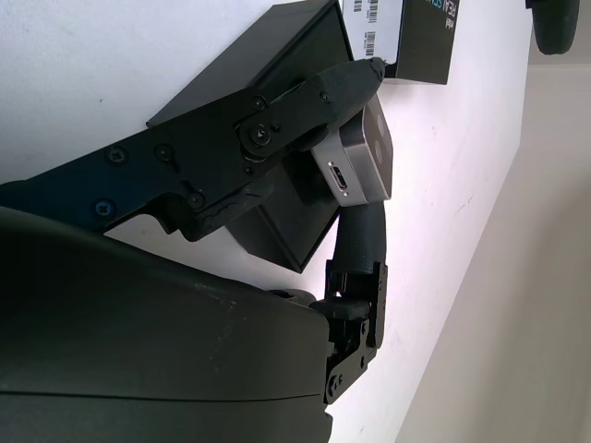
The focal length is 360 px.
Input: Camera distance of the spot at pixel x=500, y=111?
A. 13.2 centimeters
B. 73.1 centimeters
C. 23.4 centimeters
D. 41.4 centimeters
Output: B
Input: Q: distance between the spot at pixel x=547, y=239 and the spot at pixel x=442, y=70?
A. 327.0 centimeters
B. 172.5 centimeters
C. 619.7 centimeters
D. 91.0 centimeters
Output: D
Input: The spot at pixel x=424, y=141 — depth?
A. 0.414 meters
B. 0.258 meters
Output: A
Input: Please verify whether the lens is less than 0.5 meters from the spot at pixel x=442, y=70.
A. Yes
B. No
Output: A
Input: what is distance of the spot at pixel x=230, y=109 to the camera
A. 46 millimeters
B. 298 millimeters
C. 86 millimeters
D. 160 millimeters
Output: C
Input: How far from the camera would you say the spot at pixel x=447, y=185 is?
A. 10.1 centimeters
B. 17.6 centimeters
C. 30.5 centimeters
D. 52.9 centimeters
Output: D
